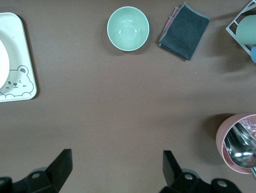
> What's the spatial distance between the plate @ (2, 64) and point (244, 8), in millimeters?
Around 790 millimeters.
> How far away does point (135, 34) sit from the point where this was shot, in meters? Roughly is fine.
Around 0.49 meters.
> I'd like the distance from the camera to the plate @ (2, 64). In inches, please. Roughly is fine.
Around 20 inches.
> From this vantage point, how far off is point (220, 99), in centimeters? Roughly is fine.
Around 54 centimeters.
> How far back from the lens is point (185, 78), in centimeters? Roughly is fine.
Around 52 centimeters.
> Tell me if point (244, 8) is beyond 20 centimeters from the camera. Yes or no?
Yes.
